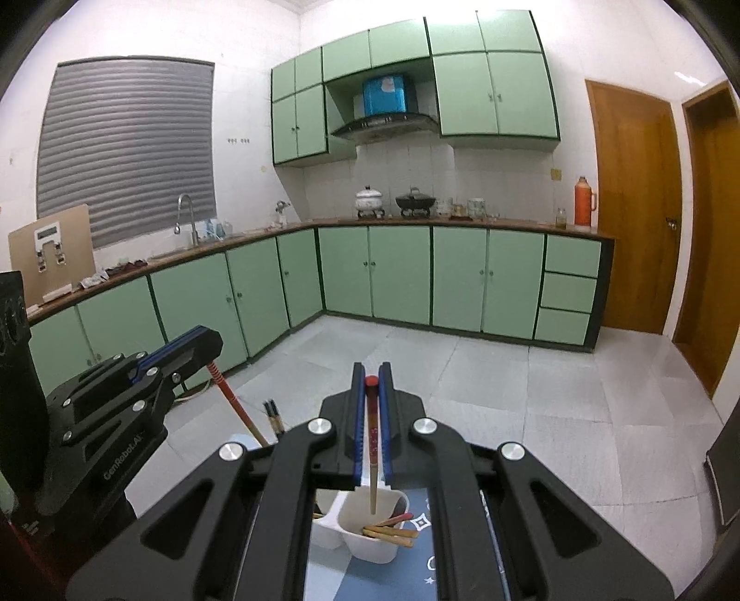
Range to point (545, 424)?
Options: 2.2 metres | 1.0 metres
1.0 metres
Measure the straight-line distance from point (328, 171) to point (284, 370).
Options: 0.4 metres | 1.9 metres | 4.1 metres | 0.9 metres
1.9 metres
What's the camera depth reading for point (297, 327)?
Options: 0.3 metres | 0.5 metres | 2.2 metres | 1.1 metres
2.2 metres
Answer this for the image: point (157, 403) closer to the camera than point (328, 171)?
Options: No | Yes
Yes
I'd like to know the distance between point (255, 533) and point (545, 424).
Options: 0.5 metres | 0.9 metres | 0.3 metres | 1.4 metres
1.4 metres
distance from camera to point (343, 87)?
Options: 1.9 metres | 1.1 metres | 0.6 metres
1.9 metres
Report the depth value at point (284, 370).
Options: 0.7 metres | 1.1 metres | 1.6 metres | 0.5 metres
1.6 metres
